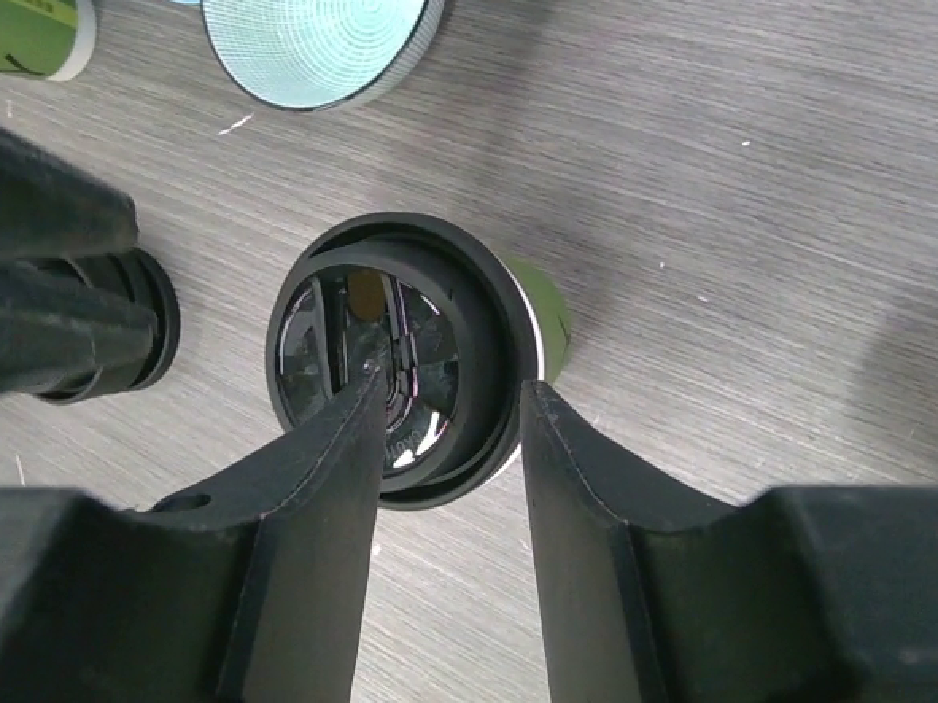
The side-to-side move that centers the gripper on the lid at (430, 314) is 0.6 centimeters to the left.
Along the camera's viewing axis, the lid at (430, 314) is 17.0 centimeters out.
